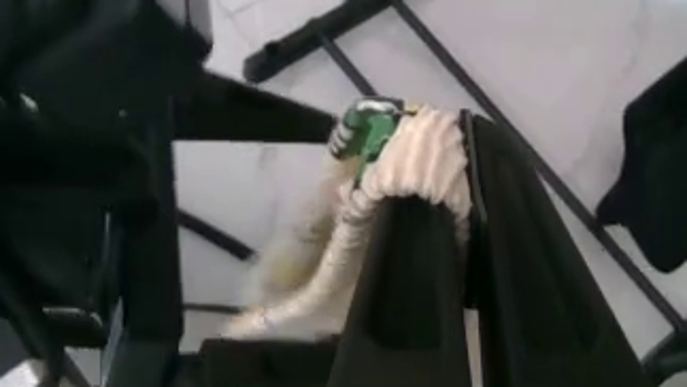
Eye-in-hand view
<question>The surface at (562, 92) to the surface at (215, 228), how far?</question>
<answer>59.2 centimeters</answer>
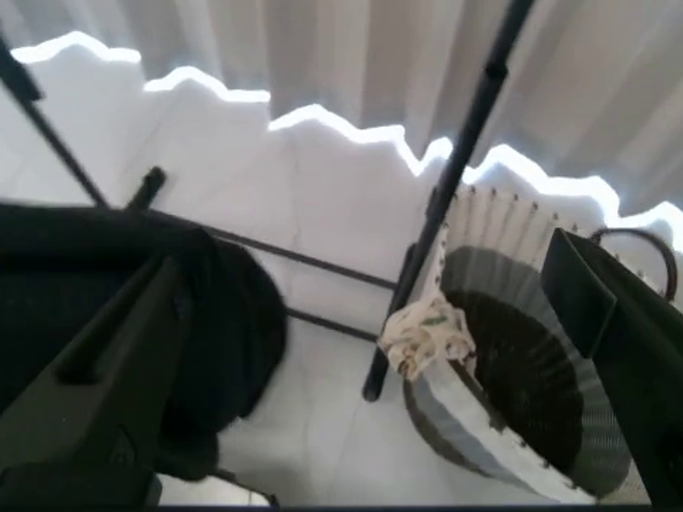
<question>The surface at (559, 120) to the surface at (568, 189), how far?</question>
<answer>23.2 centimeters</answer>
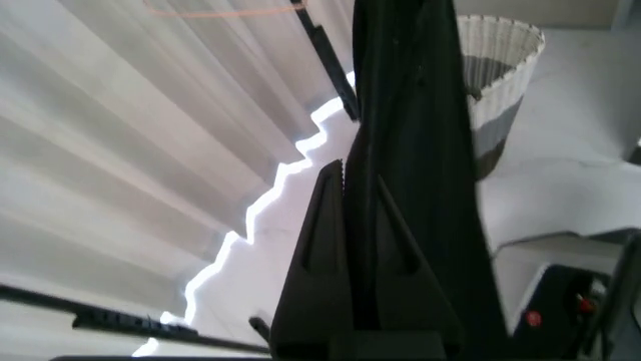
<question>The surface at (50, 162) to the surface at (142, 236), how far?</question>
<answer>38.9 centimeters</answer>
